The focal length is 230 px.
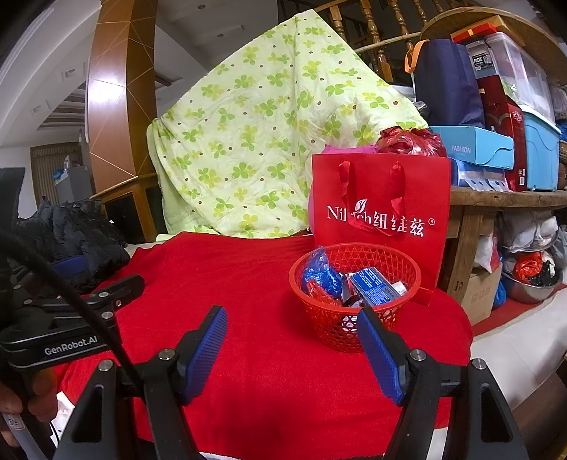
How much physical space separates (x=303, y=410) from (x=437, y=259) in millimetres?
385

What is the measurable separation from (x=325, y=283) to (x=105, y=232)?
111.7cm

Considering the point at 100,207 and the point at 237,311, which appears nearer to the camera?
the point at 237,311

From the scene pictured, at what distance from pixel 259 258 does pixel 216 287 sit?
0.673 feet

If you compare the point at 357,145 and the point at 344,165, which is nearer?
the point at 344,165

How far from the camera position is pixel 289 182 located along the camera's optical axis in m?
1.193

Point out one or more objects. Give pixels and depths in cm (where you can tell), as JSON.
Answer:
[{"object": "blue carton", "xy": [375, 287], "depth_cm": 33.8}, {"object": "red mesh basket", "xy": [355, 312]}, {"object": "red cloth", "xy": [249, 282], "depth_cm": 65.7}, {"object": "red paper bag", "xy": [379, 216], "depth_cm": 47.8}, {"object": "crumpled blue wrapper", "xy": [321, 275], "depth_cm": 40.9}, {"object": "wooden shelf", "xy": [509, 197]}]

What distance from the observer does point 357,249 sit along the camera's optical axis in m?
0.487

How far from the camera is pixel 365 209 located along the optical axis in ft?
1.644

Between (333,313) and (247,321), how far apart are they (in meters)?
0.252

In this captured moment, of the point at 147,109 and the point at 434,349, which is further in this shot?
the point at 147,109

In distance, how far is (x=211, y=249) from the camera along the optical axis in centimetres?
91.3

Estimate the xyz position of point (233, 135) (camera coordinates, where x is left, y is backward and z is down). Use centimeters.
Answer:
(27.9, -117.1, -52.9)

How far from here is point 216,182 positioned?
1.201m

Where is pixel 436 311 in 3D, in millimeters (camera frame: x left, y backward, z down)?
(-341, -402, 177)

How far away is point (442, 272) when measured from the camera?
0.603 m

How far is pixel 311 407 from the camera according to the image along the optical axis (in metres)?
0.270

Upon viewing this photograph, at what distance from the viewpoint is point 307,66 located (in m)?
0.919
